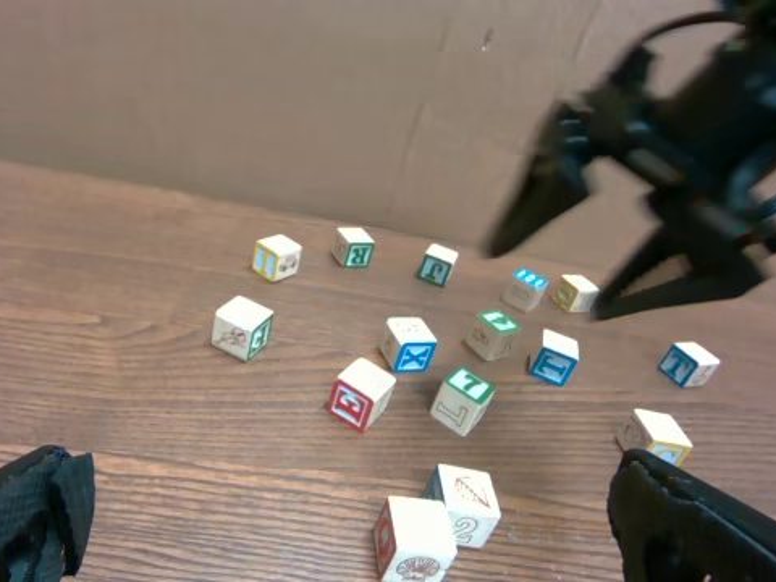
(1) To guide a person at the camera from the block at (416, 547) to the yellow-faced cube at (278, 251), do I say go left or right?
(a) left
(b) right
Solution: a
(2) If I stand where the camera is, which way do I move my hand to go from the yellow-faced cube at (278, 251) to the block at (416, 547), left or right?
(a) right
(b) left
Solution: a
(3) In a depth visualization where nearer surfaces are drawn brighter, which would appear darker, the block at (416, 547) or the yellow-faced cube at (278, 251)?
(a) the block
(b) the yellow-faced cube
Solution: b
